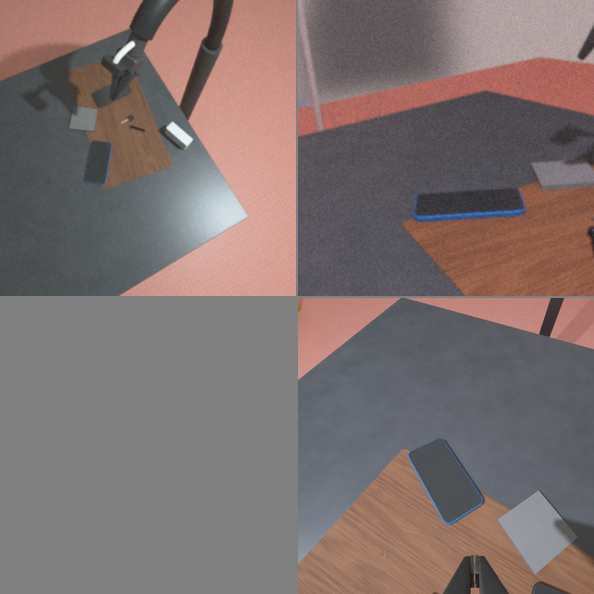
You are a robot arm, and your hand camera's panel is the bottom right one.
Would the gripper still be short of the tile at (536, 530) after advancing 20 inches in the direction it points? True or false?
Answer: False
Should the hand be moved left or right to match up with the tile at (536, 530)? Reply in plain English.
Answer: Relative to the gripper, the tile at (536, 530) is on the right.
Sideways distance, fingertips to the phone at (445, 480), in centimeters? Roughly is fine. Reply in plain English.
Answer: The TCP must translate sideways to align with the phone at (445, 480), by 5 centimeters to the left.
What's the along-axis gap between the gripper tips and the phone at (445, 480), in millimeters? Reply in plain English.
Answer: The remaining forward travel before the fingers are even with the phone at (445, 480) is 238 millimeters.
